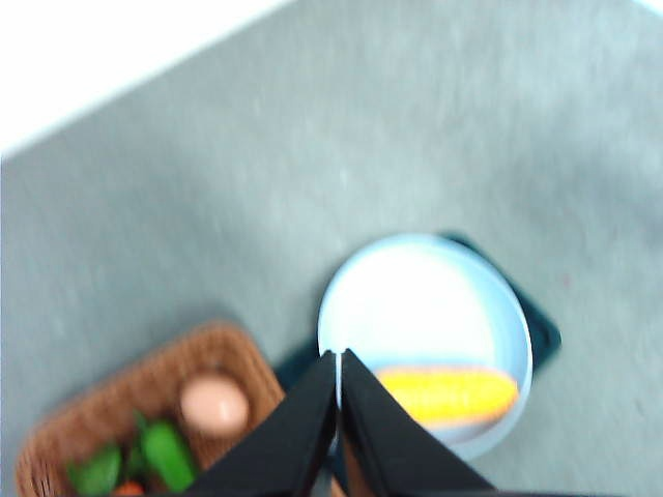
the peach-coloured egg at (214, 405) / the point at (291, 41) distance (metres): 0.500
the brown wicker basket at (115, 393) z distance from camera (metres): 0.385
the peach-coloured egg at (214, 405)-the blue plate at (414, 300) closer to camera: peach-coloured egg
farther from viewpoint the point at (582, 110) vs the orange-yellow corn at (448, 393): point at (582, 110)
the point at (291, 41) distance from lens (metres): 0.661
the point at (397, 112) distance from viewpoint (metres): 0.613
